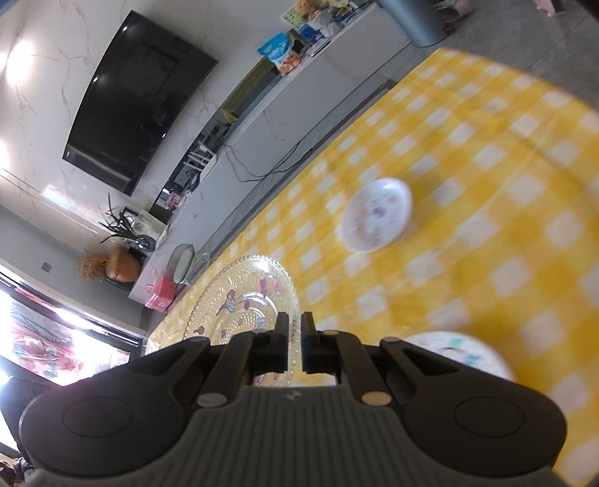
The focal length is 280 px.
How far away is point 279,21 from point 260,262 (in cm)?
173.4

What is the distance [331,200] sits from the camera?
0.401 metres

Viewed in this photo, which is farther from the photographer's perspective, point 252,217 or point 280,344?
point 252,217

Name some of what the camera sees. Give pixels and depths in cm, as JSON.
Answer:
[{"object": "small white bowl", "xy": [376, 219], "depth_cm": 31.4}]

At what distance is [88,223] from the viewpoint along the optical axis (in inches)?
79.98

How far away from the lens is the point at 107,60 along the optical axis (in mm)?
1128

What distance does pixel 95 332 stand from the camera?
2.226 meters

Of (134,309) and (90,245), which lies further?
(134,309)

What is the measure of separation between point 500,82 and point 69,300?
308.6cm

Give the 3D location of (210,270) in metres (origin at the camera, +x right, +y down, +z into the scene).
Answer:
(-0.199, 0.042, 0.643)

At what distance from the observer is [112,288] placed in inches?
95.08

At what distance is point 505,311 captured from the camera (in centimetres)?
16.8

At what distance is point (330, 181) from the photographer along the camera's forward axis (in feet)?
1.392

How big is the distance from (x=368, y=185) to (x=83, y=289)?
287.7 centimetres

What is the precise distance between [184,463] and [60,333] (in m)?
3.226

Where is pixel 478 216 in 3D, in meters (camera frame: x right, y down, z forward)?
(0.169, -0.033, 0.218)

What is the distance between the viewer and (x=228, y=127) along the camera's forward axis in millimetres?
1677
